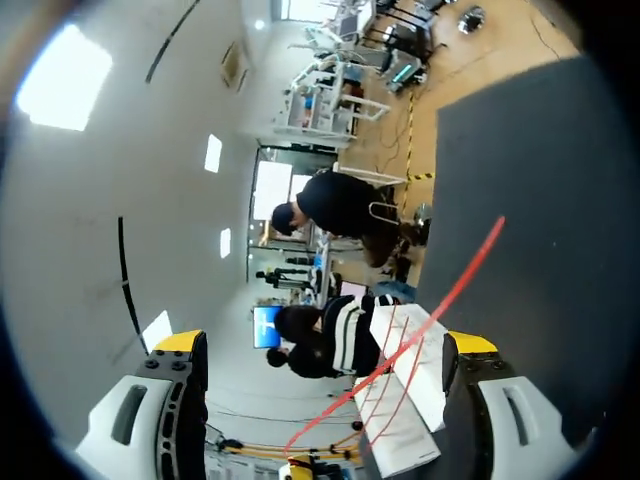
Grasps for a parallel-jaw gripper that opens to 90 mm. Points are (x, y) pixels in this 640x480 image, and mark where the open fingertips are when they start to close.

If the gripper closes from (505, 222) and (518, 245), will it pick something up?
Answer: Yes

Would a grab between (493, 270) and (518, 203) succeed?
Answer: Yes

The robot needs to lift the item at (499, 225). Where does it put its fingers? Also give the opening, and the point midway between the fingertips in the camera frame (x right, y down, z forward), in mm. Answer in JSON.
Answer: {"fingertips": [[496, 215], [521, 259]], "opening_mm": 50, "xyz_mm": [160, -8, 131]}

